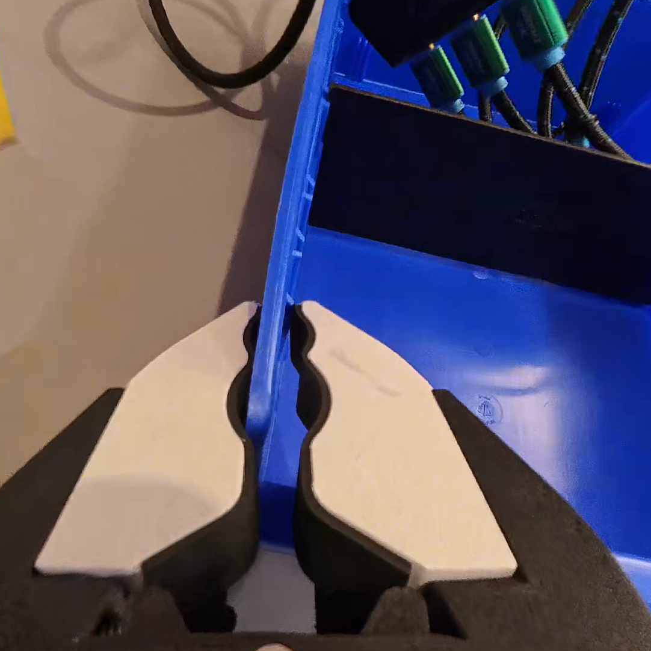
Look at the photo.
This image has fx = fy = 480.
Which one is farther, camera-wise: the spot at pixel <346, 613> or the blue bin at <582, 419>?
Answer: the blue bin at <582, 419>
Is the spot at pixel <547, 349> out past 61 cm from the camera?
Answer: no
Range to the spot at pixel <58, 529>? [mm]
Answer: around 65 mm
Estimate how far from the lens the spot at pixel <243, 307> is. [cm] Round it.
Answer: around 12 cm
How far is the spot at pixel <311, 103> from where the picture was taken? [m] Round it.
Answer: around 0.15 m
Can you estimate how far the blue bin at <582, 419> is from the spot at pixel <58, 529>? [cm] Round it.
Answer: around 23 cm
